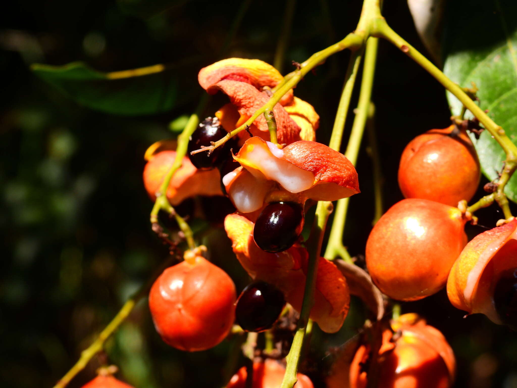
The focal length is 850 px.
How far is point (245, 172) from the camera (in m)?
0.122
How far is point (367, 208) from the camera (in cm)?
19.7
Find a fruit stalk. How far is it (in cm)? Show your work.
Location: (353, 149)
Opposite edges: (333, 258), (375, 38)
Size in pixels = √((375 - 333)² + (258 - 38)²) = 224 px
Actual size ≈ 3.9 cm
Distance from the camera = focal length · actual size / size in pixels = 850 · 3.9 / 224 = 14.8 cm
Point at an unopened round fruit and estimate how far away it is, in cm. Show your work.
Location: (414, 248)
Opposite edges: (380, 289), (448, 206)
Size in pixels = √((448 - 380)² + (289 - 206)²) = 107 px
Actual size ≈ 1.6 cm
Distance from the camera = focal length · actual size / size in pixels = 850 · 1.6 / 107 = 12.7 cm
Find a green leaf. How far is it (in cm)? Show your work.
Location: (114, 88)
Opposite edges: (32, 70), (177, 96)
Size in pixels = √((177 - 32)² + (96 - 70)²) = 147 px
Actual size ≈ 3.2 cm
Distance from the camera = focal length · actual size / size in pixels = 850 · 3.2 / 147 = 18.5 cm
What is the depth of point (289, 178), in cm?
11.7
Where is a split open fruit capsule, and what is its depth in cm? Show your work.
Location: (286, 186)
Opposite edges: (234, 206), (349, 161)
Size in pixels = √((349 - 234)² + (206 - 161)²) = 123 px
Actual size ≈ 1.7 cm
Distance from the camera = focal length · actual size / size in pixels = 850 · 1.7 / 123 = 11.7 cm
